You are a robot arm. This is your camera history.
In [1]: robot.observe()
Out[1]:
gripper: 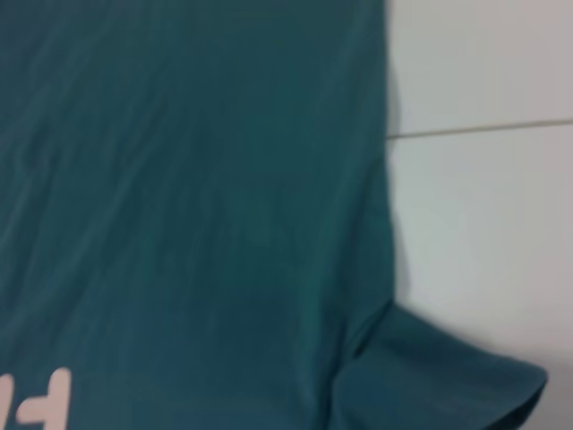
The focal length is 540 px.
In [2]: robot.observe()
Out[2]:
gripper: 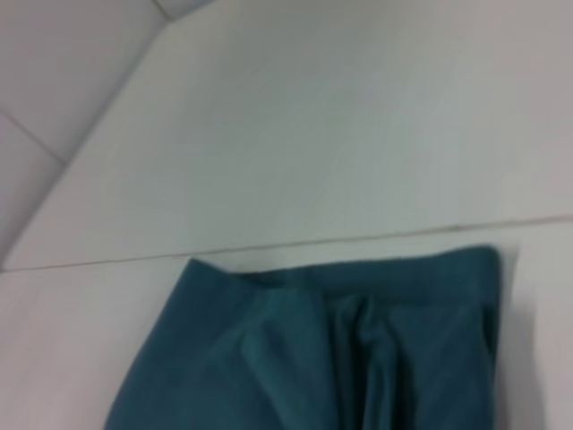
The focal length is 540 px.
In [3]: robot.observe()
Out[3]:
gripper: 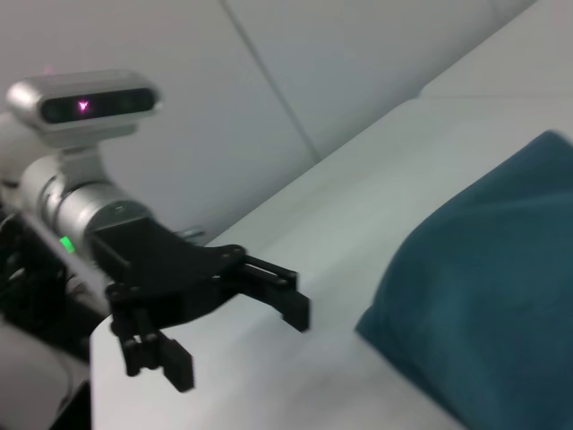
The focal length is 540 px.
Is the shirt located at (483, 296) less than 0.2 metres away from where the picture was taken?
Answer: No.
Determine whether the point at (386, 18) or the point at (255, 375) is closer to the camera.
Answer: point at (255, 375)
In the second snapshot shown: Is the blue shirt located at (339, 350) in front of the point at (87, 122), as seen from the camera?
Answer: Yes.
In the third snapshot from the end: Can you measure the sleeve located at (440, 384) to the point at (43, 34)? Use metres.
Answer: 0.412
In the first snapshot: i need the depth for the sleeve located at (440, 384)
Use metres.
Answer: 0.254
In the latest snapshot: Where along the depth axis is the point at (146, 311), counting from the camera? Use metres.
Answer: 0.309
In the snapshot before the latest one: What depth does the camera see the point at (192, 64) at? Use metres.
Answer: 0.885
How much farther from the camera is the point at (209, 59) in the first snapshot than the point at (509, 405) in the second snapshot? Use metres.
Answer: 0.098
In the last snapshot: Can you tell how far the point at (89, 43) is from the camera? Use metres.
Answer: 0.686
